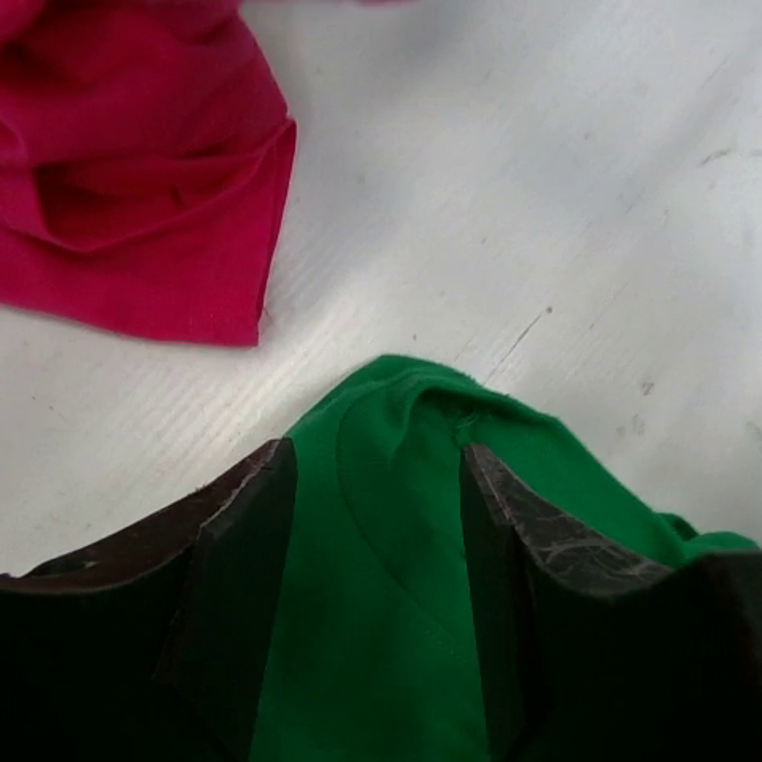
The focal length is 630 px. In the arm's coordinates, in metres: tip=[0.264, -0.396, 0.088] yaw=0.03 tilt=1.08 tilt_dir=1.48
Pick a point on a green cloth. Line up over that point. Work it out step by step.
Green cloth: pixel (372, 675)
Spot straight below the gripper: (354, 464)
Offset right in the picture ≈ 0.007 m
Offset up in the picture ≈ -0.059 m
Picture right, in the arm's axes = (cos(yaw), sin(yaw)) = (cos(0.03), sin(0.03)) = (1.000, 0.030)
Picture up, in the arm's axes = (-sin(yaw), cos(yaw)) = (-0.030, 1.000)
Move = offset right · picture right + offset up · picture up = 0.007 · (1.000, 0.030) + (-0.059) · (-0.030, 1.000) = (0.009, -0.059) m
New position = tip + move = (0.264, -0.396) + (0.009, -0.059) = (0.273, -0.455) m
Distance to move = √(0.009² + (-0.059)²) = 0.060 m
Already lined up (within 0.02 m)? 0.060 ≥ 0.02, so no
